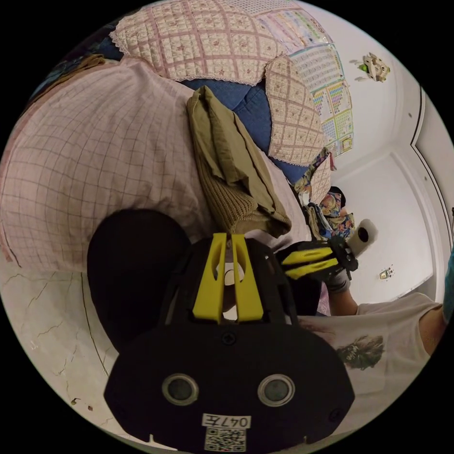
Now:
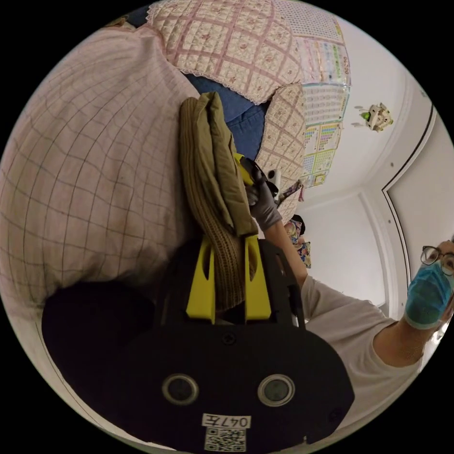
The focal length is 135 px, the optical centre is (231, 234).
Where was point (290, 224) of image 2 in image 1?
[329, 197]
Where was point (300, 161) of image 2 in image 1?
[318, 127]
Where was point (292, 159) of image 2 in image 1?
[309, 127]
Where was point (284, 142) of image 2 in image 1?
[294, 111]
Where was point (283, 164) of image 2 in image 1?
[301, 133]
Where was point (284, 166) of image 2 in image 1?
[303, 136]
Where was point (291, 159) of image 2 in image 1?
[307, 127]
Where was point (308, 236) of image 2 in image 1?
[350, 208]
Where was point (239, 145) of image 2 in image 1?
[251, 124]
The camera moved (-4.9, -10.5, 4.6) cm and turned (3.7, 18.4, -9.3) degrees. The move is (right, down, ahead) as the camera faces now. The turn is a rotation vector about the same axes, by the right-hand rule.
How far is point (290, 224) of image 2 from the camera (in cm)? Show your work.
In image 1: (329, 197)
Lens distortion: too large to triangulate
Depth by eye ≈ 280.8 cm
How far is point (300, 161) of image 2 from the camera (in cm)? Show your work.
In image 1: (318, 127)
Lens distortion: too large to triangulate
Depth by eye ≈ 118.4 cm
